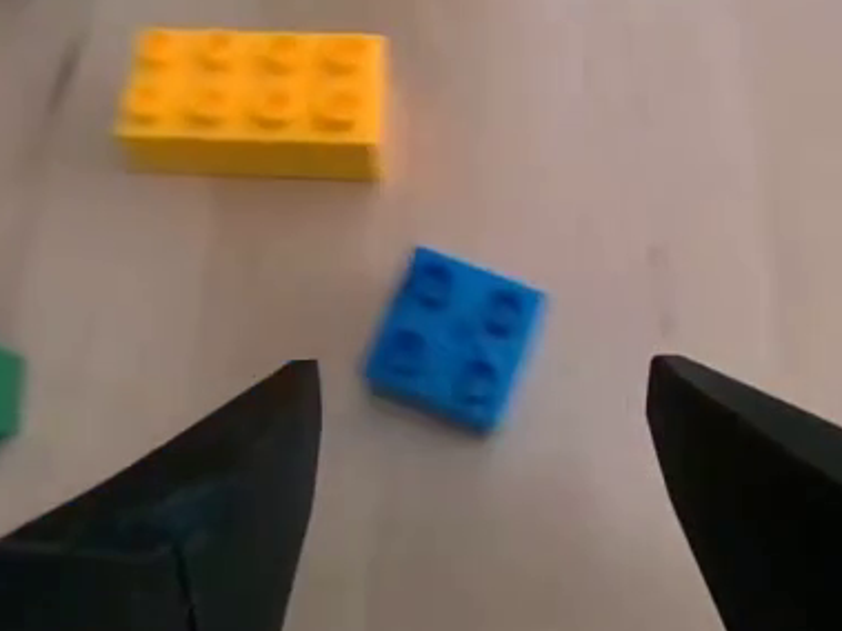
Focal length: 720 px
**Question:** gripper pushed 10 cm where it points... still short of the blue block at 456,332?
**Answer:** no

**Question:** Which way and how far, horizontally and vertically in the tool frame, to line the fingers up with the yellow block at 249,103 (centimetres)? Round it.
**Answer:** Go 5 cm left and 3 cm up.

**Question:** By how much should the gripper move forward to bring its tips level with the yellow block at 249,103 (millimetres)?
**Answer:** Still 81 mm.

